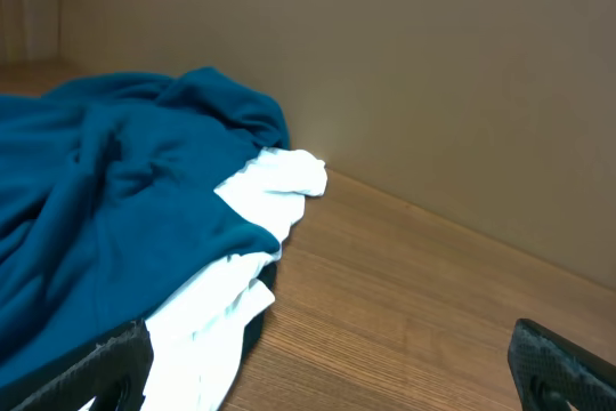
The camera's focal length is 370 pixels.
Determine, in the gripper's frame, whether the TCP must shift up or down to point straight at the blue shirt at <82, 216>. Down
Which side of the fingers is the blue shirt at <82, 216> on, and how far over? Left 7.5 inches
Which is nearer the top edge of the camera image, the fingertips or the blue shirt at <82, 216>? The blue shirt at <82, 216>
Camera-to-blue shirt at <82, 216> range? 11.0 inches
